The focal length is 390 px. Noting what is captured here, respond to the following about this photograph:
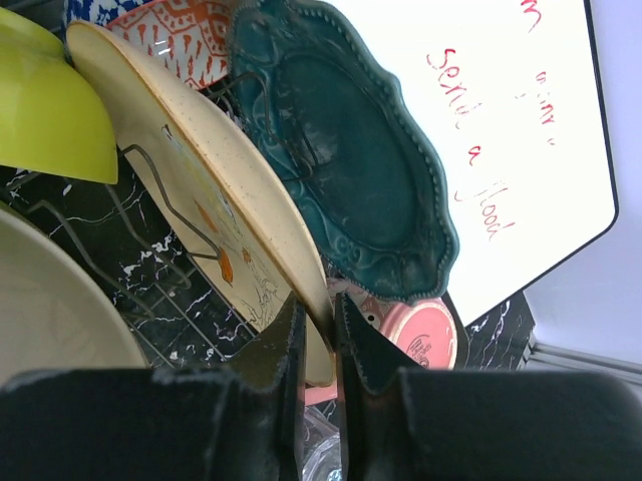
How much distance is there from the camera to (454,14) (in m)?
0.323

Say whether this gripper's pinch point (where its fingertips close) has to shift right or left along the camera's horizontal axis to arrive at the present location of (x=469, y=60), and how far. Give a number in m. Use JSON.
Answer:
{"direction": "right", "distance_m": 0.130}

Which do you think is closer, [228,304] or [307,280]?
[307,280]

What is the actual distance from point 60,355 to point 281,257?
228 mm

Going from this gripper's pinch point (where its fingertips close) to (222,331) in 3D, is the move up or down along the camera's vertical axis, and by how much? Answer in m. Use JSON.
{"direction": "down", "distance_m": 0.054}

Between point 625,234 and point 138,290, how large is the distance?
1.868 ft

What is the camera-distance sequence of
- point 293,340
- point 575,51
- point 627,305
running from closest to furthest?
point 293,340
point 575,51
point 627,305

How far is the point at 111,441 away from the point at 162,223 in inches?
11.44

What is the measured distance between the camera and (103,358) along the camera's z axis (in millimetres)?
261

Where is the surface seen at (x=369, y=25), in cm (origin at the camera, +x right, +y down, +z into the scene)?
(3.5, -17.3, 30.7)

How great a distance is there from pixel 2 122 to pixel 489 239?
0.425 meters

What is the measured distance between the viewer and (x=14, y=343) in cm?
24.3

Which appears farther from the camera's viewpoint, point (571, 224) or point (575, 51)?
point (571, 224)

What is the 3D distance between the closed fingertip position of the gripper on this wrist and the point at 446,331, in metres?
0.180

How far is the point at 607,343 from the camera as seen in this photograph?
0.662m

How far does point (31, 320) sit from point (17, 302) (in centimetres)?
1.4

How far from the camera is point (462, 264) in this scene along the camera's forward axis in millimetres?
442

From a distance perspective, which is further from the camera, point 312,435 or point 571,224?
point 571,224

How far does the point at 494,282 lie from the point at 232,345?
0.314 metres

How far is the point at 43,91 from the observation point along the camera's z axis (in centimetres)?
15.3

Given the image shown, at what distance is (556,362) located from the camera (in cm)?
73.8

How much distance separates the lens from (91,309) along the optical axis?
249 mm

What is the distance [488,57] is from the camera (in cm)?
34.8

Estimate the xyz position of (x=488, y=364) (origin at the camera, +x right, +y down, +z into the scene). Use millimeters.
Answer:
(259, 190, 619)

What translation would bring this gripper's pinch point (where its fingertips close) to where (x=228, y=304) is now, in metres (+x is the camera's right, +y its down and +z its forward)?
(-0.080, 0.031, 0.182)

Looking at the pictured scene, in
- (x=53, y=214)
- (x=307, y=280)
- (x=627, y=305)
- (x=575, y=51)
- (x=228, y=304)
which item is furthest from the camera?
(x=627, y=305)

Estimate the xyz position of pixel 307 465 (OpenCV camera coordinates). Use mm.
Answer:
(-12, 147, 259)
